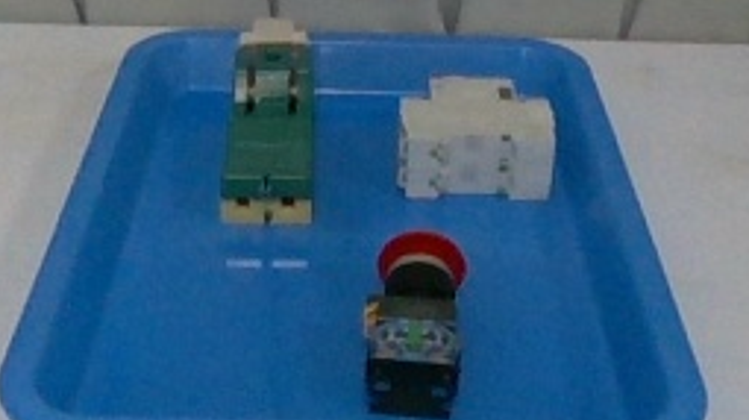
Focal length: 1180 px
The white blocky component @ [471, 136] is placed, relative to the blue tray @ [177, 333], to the right in this shot.
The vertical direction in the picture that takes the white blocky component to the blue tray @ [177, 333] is down.
